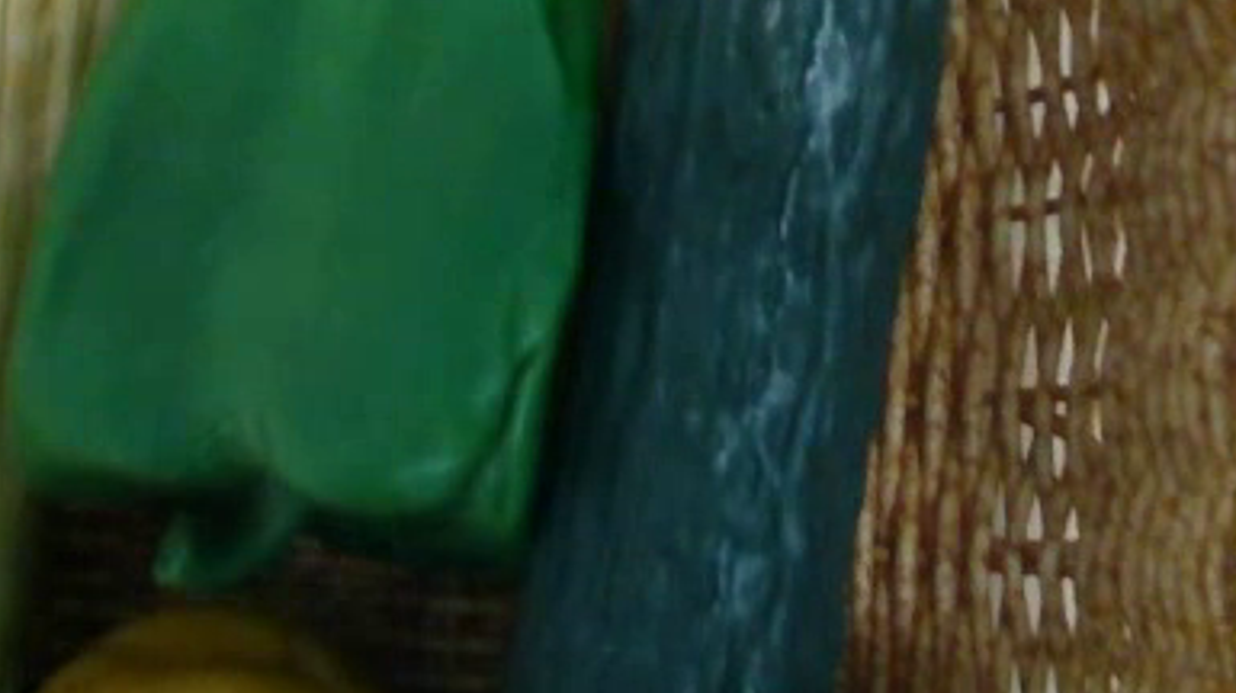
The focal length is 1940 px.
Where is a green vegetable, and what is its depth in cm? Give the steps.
Location: (303, 277)
Endpoints: (54, 182), (577, 262)
Size in pixels = sqrt((577 - 54)**2 + (262 - 182)**2) = 529 px
Physical size ~ 6.0 cm
Distance from the camera = focal length * physical size / size in pixels = 1940 * 6.0 / 529 = 22.0 cm
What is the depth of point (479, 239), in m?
0.21
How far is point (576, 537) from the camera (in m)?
0.21
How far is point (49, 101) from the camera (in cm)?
23.9
